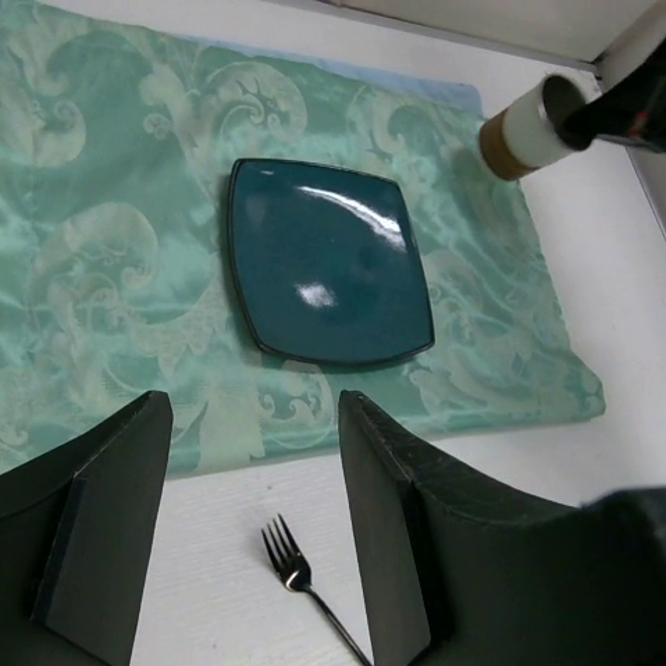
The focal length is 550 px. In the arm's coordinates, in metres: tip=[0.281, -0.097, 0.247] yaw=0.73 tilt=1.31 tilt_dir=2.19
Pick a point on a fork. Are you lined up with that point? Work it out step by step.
Fork: at (291, 566)
Spot straight below the gripper: (126, 497)
Offset right in the picture ≈ 0.117 m
Offset up in the picture ≈ -0.042 m
Picture right, in the arm's axes = (cos(yaw), sin(yaw)) = (cos(0.73), sin(0.73)) = (0.745, 0.667)
Picture up, in the arm's axes = (-sin(yaw), cos(yaw)) = (-0.667, 0.745)
Move = offset right × picture right + offset up × picture up = 0.117 × (0.745, 0.667) + (-0.042) × (-0.667, 0.745) = (0.115, 0.047) m
New position = tip + move = (0.281, -0.097) + (0.115, 0.047) = (0.396, -0.050) m
Length of the move = √(0.115² + 0.047²) = 0.124 m
Lined up (within 0.02 m)? 0.124 ≥ 0.02, so no
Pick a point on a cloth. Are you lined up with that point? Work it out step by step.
Cloth: at (121, 124)
Spot straight below the gripper: (126, 497)
Offset right in the picture ≈ -0.034 m
Offset up in the picture ≈ 0.286 m
Picture right, in the arm's axes = (cos(yaw), sin(yaw)) = (cos(0.73), sin(0.73)) = (0.745, 0.667)
Picture up, in the arm's axes = (-sin(yaw), cos(yaw)) = (-0.667, 0.745)
Move = offset right × picture right + offset up × picture up = -0.034 × (0.745, 0.667) + 0.286 × (-0.667, 0.745) = (-0.216, 0.190) m
New position = tip + move = (0.281, -0.097) + (-0.216, 0.190) = (0.065, 0.093) m
Length of the move = √((-0.216)² + 0.190²) = 0.288 m
Lined up (within 0.02 m)? 0.288 ≥ 0.02, so no
